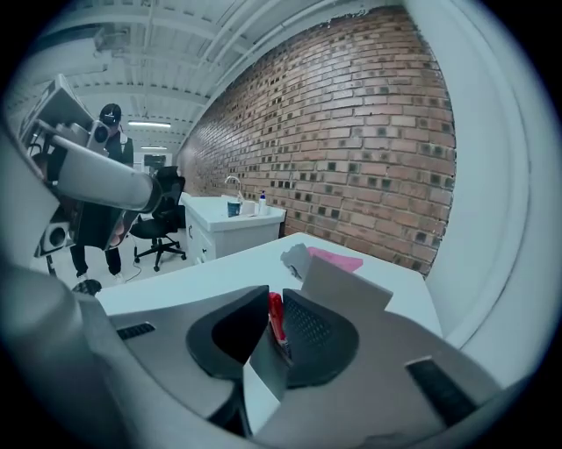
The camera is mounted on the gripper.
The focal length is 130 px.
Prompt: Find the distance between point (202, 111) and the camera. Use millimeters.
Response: 2210 millimeters.

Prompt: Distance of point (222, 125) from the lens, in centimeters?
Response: 148.0 centimeters.

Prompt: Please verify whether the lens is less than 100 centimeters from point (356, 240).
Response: Yes.

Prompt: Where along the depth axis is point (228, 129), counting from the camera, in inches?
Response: 53.9 inches.

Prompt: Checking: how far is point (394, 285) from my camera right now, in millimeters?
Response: 309 millimeters.

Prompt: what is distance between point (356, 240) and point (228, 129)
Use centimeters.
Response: 175.5 centimeters.

